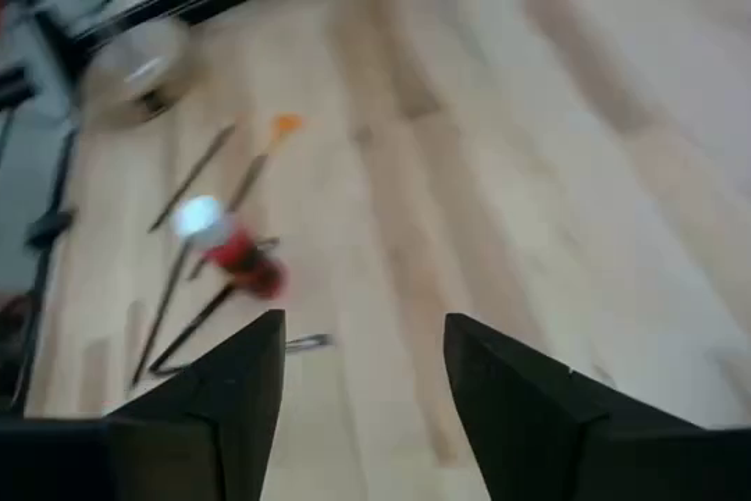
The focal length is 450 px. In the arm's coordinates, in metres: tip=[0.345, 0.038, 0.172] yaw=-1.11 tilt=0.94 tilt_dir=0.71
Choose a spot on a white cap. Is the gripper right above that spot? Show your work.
White cap: at (202, 223)
Going straight down, the gripper lands at: (448, 441)
Gap right in the image: about -0.118 m
Gap up in the image: about 0.113 m
Image right, in the arm's axes = (cos(yaw), sin(yaw)) = (cos(-1.11), sin(-1.11)) = (0.445, -0.896)
Image up, in the arm's axes = (-sin(yaw), cos(yaw)) = (0.896, 0.445)
Move = gap right * image right + gap up * image up = -0.118 * (0.445, -0.896) + 0.113 * (0.896, 0.445) = (0.049, 0.156) m
New position = tip + move = (0.345, 0.038) + (0.049, 0.156) = (0.394, 0.194) m
Distance to move = sqrt(0.049^2 + 0.156^2) = 0.164 m
Lined up (within 0.02 m)? 0.164 >= 0.02, so no
